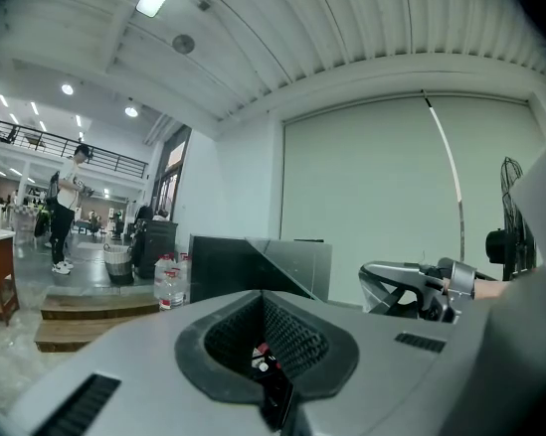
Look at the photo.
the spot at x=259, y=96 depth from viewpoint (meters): 1.938
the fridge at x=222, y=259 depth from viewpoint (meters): 0.376
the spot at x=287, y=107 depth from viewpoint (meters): 1.820
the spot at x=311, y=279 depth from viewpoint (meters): 0.497
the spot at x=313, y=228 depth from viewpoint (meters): 1.614
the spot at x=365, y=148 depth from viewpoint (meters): 1.426
